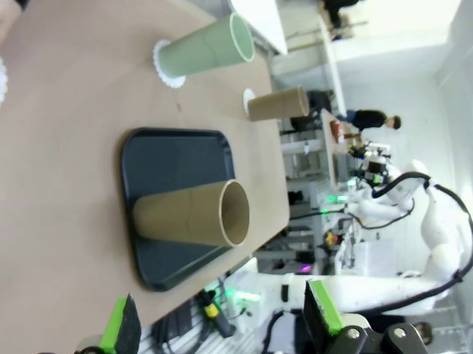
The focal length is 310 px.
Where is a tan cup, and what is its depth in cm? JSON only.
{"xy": [207, 215], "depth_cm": 36.6}
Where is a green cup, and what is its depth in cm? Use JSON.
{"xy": [223, 44], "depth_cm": 46.6}
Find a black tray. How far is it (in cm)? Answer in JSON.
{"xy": [163, 160], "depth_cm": 52.9}
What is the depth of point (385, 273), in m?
1.94
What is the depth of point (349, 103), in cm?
432.0
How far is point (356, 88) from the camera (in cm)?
424.2
